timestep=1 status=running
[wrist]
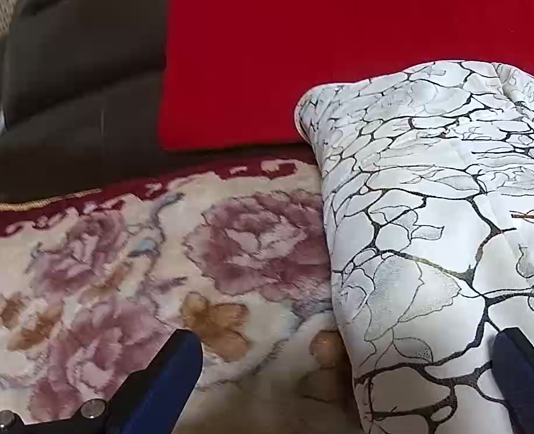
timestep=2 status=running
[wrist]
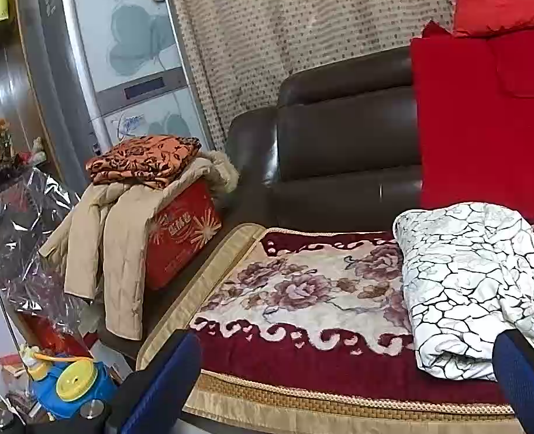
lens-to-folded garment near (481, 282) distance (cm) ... 42.9
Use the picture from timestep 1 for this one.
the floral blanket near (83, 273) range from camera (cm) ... 35.1
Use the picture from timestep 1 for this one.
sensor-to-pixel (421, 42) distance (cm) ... 49.3
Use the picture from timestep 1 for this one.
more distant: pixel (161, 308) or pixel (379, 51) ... pixel (379, 51)
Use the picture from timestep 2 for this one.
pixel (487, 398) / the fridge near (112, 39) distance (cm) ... 155.6
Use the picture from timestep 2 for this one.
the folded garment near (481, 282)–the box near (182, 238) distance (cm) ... 76.1
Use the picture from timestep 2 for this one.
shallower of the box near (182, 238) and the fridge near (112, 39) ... box
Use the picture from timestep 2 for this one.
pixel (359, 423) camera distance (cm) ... 50.0
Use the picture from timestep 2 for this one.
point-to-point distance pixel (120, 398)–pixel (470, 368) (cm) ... 45.7
